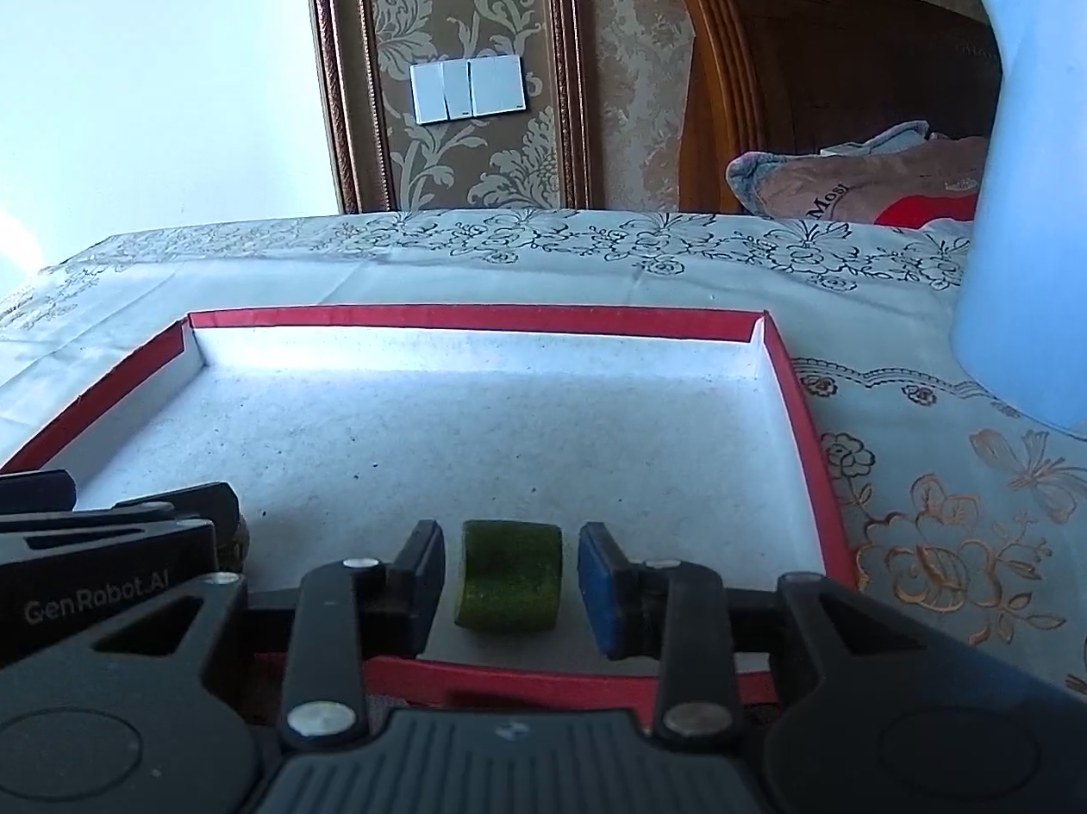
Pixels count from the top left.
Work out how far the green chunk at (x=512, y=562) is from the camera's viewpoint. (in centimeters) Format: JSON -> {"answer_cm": 17}
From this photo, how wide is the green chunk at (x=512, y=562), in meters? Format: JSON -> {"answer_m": 0.03}
